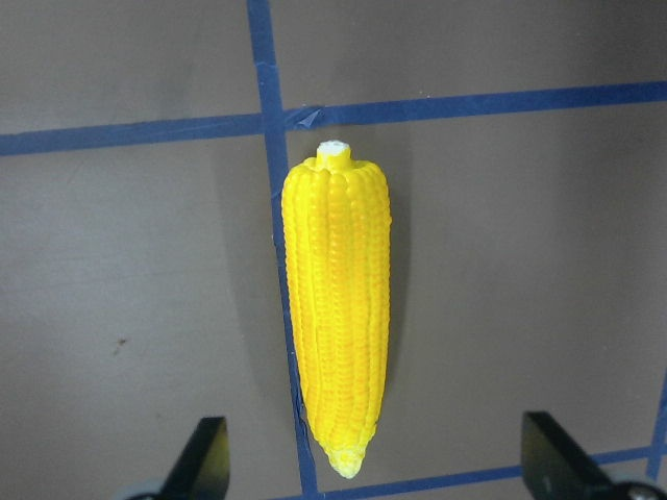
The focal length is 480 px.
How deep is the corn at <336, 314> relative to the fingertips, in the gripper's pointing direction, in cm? About 5.9 centimeters, forward only.
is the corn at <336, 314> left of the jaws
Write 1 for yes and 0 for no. 1
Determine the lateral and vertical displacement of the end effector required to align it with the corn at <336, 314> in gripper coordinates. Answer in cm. The gripper should go 1.2 centimeters to the left and 2.4 centimeters up.
